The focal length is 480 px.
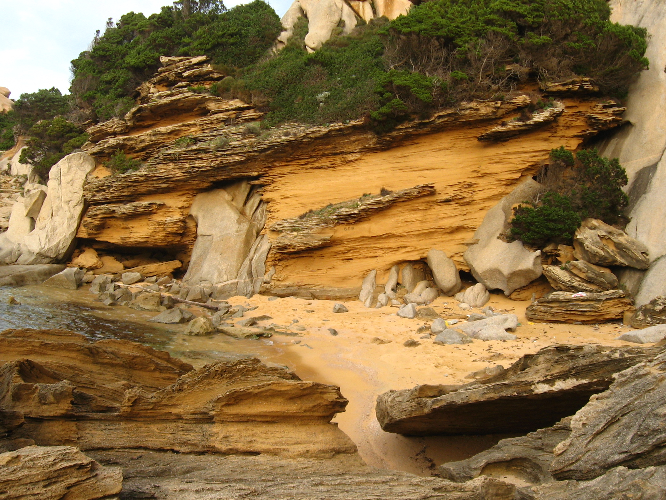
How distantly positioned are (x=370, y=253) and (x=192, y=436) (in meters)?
12.6

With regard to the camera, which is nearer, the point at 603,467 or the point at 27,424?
the point at 603,467

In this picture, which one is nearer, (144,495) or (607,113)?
(144,495)

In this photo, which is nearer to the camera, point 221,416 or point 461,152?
point 221,416

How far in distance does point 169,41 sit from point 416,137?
17.9m

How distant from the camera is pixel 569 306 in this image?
1207 cm

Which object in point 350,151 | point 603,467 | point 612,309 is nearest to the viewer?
point 603,467

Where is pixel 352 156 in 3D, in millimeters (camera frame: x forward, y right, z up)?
(18022, 719, 3473)

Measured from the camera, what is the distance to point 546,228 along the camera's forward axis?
14.2 metres

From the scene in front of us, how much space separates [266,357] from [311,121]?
417 inches

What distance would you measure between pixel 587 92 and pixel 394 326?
1047 cm

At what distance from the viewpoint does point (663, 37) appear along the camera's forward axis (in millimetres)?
16722

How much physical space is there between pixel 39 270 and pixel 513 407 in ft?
70.7

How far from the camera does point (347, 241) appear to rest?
1735 cm

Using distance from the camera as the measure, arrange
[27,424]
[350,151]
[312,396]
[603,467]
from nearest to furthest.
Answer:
[603,467]
[27,424]
[312,396]
[350,151]

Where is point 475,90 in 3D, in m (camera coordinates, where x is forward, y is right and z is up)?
(16.72, 4.95, 5.50)

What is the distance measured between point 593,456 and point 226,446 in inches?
138

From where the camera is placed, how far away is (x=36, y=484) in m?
3.24

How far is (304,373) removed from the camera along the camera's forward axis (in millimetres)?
9905

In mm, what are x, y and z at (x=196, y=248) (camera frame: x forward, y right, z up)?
(20538, -5778, 62)

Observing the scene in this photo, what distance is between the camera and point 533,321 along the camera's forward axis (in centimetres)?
1253

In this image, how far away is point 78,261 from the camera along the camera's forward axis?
23.0m

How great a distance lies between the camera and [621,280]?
13.2 m
